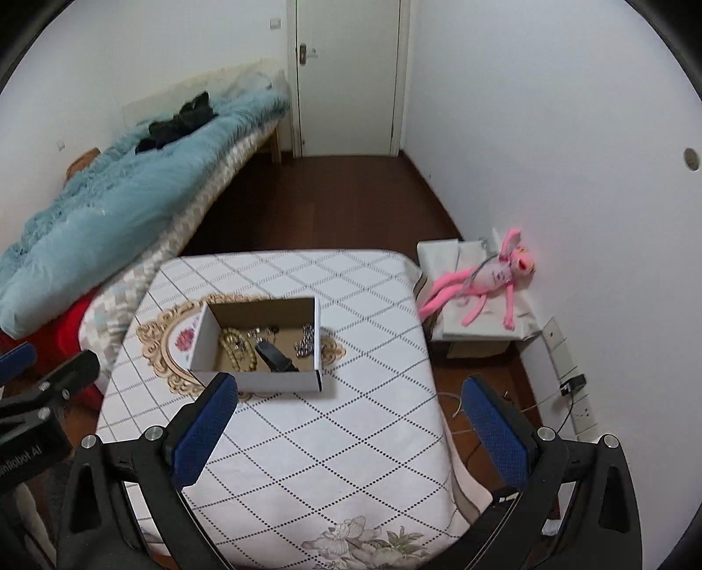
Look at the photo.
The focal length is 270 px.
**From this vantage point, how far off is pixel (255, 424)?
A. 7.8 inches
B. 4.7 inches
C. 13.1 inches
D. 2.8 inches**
C.

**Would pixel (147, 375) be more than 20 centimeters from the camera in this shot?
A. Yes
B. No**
A.

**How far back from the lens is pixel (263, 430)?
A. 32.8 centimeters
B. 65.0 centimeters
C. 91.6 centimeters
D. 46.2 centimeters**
A.

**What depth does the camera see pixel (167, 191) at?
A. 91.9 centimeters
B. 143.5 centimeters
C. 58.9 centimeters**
C.

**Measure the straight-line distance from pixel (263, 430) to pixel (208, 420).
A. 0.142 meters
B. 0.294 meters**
B.

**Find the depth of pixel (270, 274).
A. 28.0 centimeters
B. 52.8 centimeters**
B.

